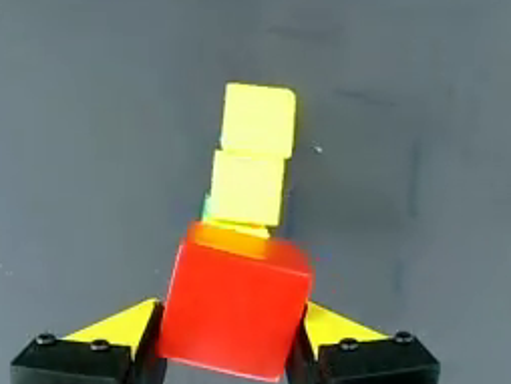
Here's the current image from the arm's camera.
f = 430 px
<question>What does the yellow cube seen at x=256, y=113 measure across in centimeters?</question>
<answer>3.1</answer>
